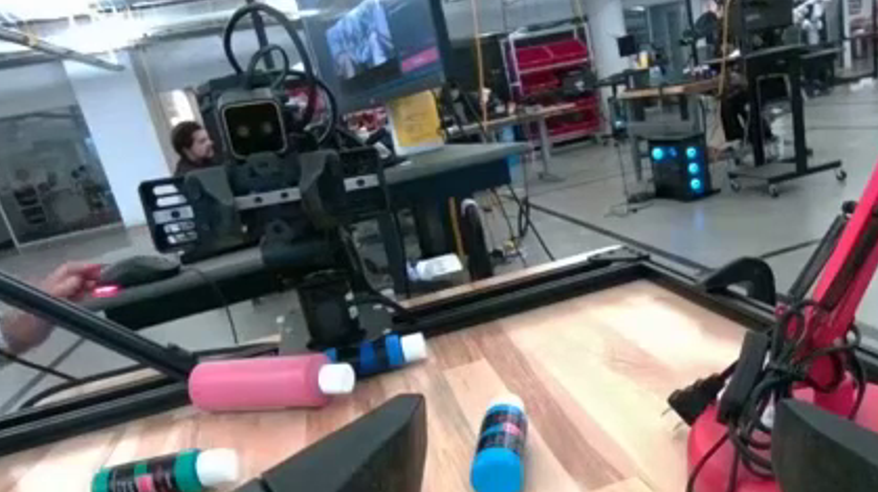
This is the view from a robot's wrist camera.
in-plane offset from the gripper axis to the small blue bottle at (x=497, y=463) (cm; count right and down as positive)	(-3.6, 18.6)
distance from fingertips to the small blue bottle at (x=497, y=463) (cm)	33.1
